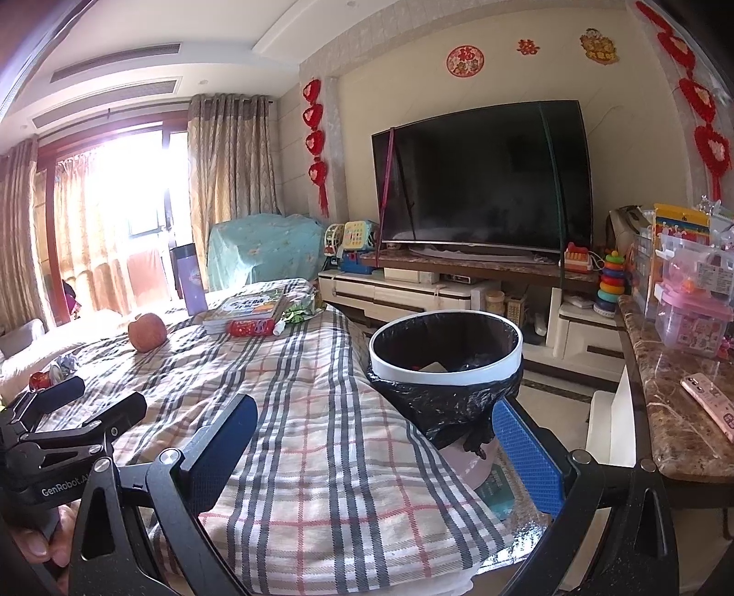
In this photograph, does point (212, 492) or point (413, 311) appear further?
point (413, 311)

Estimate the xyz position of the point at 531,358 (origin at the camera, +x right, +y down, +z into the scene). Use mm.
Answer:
(665, 182, 1039)

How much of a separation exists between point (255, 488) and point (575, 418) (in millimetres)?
1004

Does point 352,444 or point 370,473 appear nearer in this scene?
point 370,473

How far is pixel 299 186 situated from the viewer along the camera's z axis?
244.9 centimetres

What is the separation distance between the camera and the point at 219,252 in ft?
6.742

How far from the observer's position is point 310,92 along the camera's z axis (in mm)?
1738

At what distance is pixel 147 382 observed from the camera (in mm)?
327

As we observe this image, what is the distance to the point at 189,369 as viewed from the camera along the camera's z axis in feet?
1.224

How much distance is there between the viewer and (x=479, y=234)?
1261 millimetres

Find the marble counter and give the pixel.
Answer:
(675, 440)

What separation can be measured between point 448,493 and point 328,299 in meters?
1.808

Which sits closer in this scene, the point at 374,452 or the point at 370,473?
the point at 370,473

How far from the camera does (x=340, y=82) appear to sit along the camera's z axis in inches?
67.00

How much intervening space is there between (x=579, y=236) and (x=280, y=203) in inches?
105.84

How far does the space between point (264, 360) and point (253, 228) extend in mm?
2043

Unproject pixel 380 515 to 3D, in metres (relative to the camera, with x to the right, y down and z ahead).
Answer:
(0.005, 0.136, 0.157)

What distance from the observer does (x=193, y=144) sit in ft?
5.975
